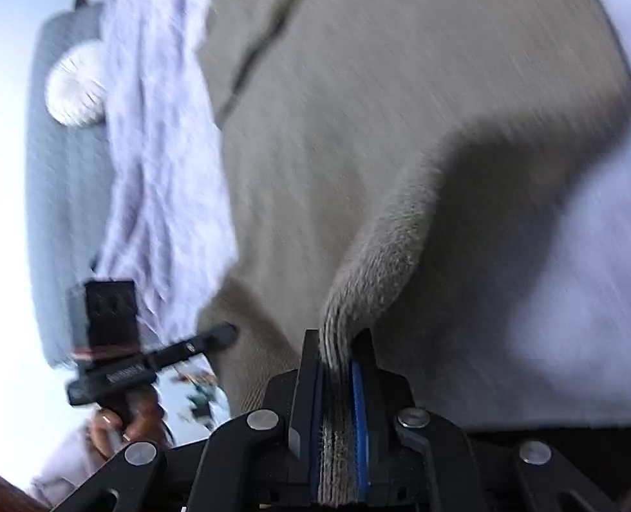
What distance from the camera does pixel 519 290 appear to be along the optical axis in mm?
109

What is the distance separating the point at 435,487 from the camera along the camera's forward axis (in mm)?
54

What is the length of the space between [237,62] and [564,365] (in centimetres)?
30.7

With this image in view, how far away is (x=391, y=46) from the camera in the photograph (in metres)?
0.146

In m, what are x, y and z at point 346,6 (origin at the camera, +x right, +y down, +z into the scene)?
(0.014, -0.122, 0.167)

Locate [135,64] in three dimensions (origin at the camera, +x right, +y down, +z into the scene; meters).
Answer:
(-0.446, -0.458, 0.817)

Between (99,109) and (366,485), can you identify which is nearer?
(366,485)

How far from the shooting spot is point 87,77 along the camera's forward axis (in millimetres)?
1034

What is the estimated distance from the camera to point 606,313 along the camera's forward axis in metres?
0.085

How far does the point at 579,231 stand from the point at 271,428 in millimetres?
92

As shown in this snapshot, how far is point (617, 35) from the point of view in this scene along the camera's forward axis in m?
0.069

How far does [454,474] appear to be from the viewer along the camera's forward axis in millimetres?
57

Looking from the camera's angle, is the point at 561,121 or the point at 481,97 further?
the point at 481,97

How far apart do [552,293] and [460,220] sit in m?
0.038

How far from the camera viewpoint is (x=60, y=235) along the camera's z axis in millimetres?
1059

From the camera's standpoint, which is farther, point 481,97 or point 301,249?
point 301,249

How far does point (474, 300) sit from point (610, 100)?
77mm
